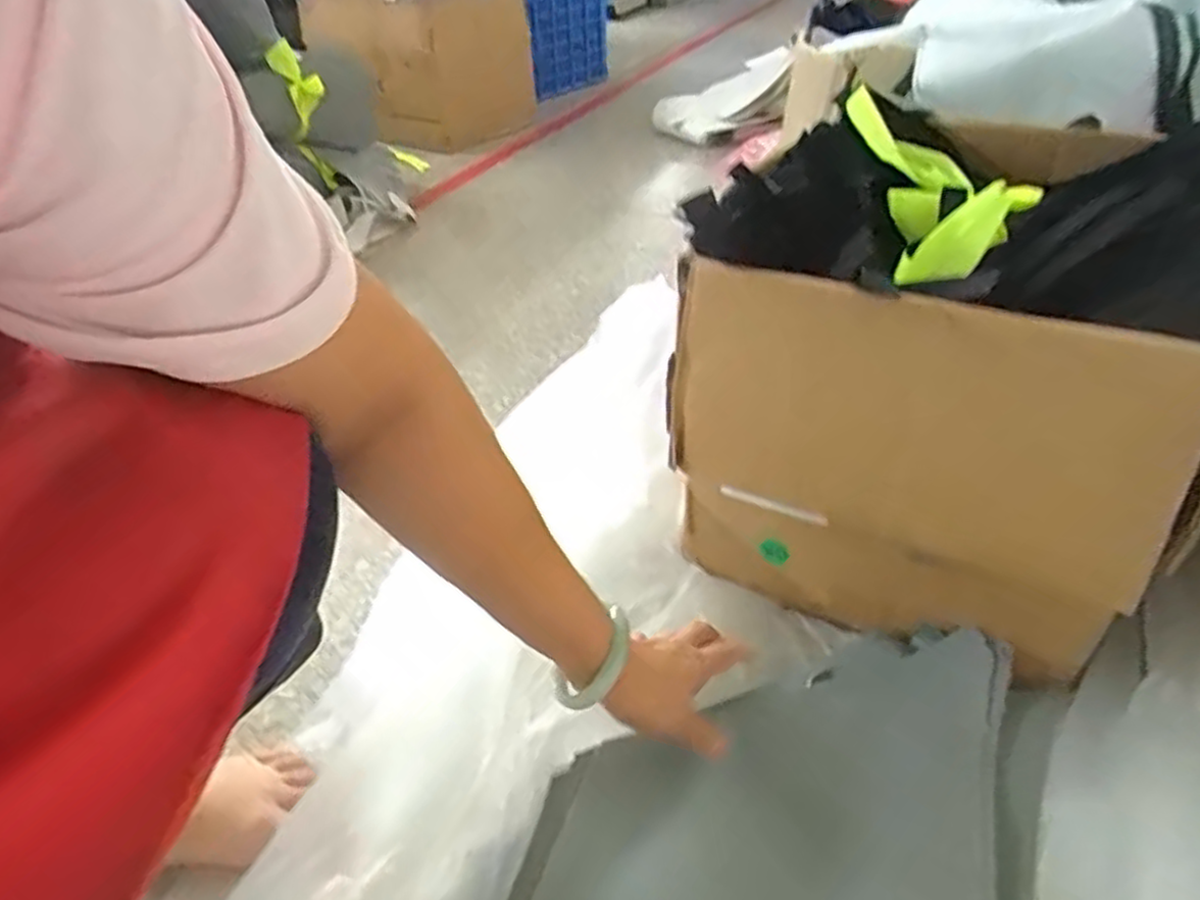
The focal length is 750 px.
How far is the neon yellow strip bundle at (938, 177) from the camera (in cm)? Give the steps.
Opposite edges: (849, 93), (1039, 202)
Real span ≈ 22.1 cm
Span in pixels = sqrt((1039 - 849)^2 + (202 - 93)^2) = 219 px
Distance = focal length * real span / span in pixels = 750 * 22.1 / 219 = 75.7 cm
